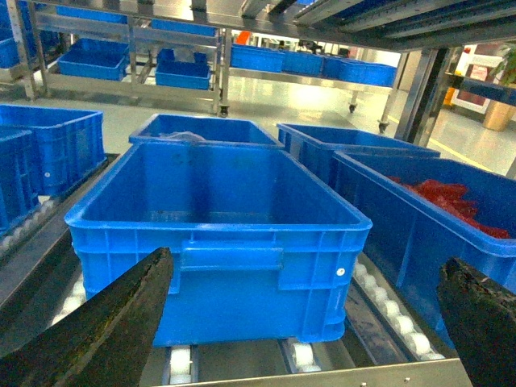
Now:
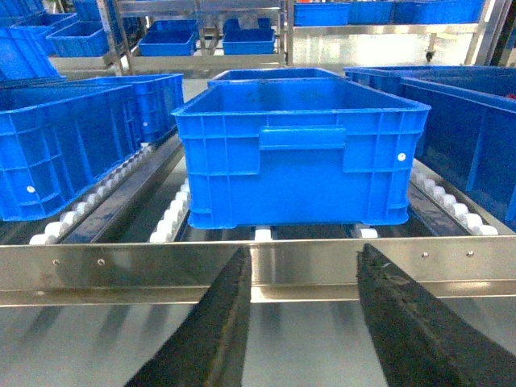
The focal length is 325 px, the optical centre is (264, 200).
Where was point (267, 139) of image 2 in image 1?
[190, 259]
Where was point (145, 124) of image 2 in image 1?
[47, 175]
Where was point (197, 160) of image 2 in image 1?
[97, 275]
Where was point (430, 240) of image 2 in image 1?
[369, 370]
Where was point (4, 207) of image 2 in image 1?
out of view
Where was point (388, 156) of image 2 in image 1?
[327, 272]
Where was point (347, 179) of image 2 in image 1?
[282, 295]
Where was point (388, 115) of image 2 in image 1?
[329, 233]
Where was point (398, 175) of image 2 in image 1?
[337, 291]
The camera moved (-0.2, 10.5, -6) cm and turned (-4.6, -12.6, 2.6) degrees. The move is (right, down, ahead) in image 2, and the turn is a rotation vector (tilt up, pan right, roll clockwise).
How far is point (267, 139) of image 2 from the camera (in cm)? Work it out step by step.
In image 1: (190, 259)
Lens distortion: small
With the camera's turn undone = (190, 259) rotated by (4.6, 12.6, -2.6) degrees = (265, 233)
Shift in y = 233 - 139 = 94 px
Pixels from centre = 233 - 200 = 33 px
Depth = (focal length * move down - pixels from centre * move ahead) / shift = (325 * 10.5 - 33 * (-6)) / 94 = (3412.5 - (-198)) / 94 = 3610.5 / 94 = 38.4 cm
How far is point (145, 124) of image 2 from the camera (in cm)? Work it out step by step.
In image 1: (47, 175)
Lens distortion: small
With the camera's turn undone = (47, 175) rotated by (4.6, 12.6, -2.6) degrees = (136, 160)
Shift in y = 160 - 124 = 36 px
Pixels from centre = 160 - 200 = -40 px
Depth = (focal length * move down - pixels from centre * move ahead) / shift = (325 * 10.5 - (-40) * (-6)) / 36 = (3412.5 - 240) / 36 = 3172.5 / 36 = 88.1 cm
